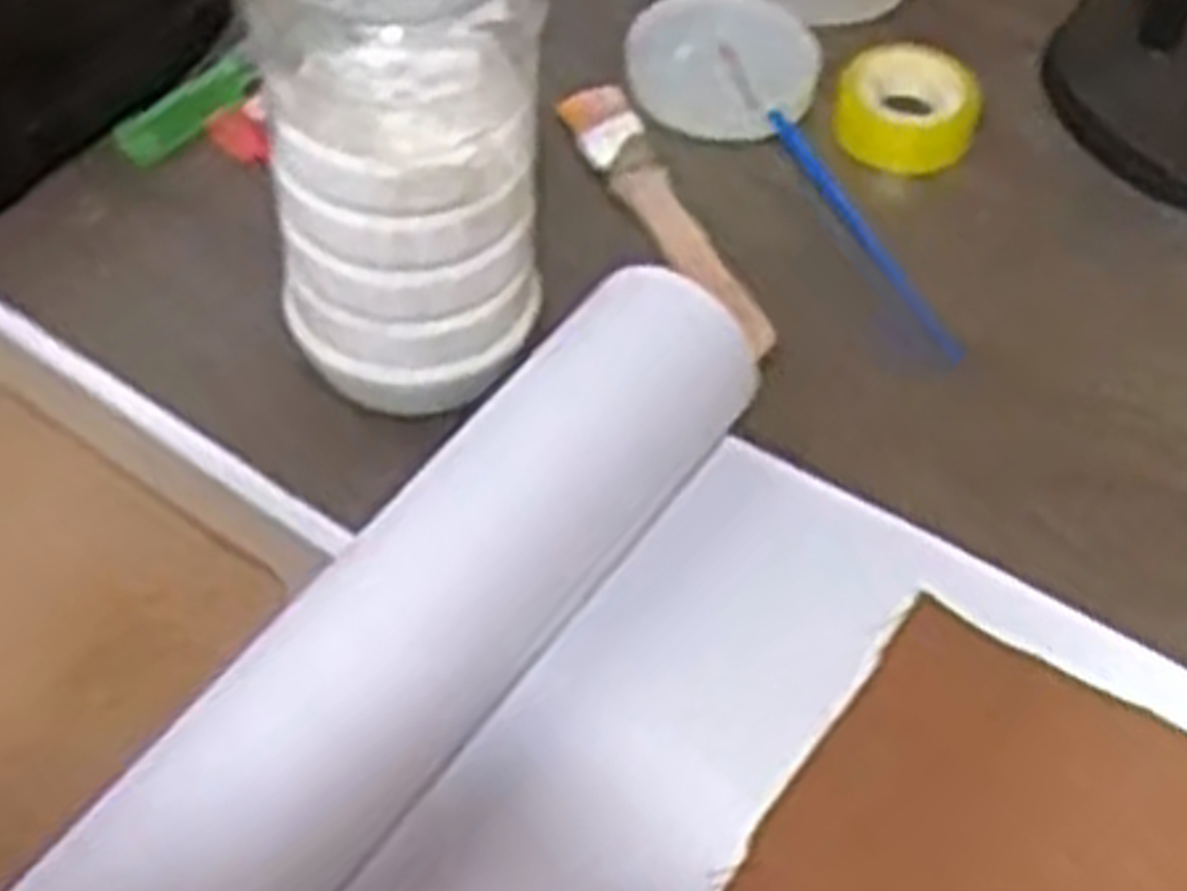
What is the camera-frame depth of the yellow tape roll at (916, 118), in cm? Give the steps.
Edge pixels: (831, 109), (982, 109)
Actual span parallel to the image plane ~ 5.6 cm
Span in pixels = 982 - 831 = 151 px
Focal length ~ 1870 px
Distance from the camera = focal length * actual span / span in pixels = 1870 * 5.6 / 151 = 69.4 cm
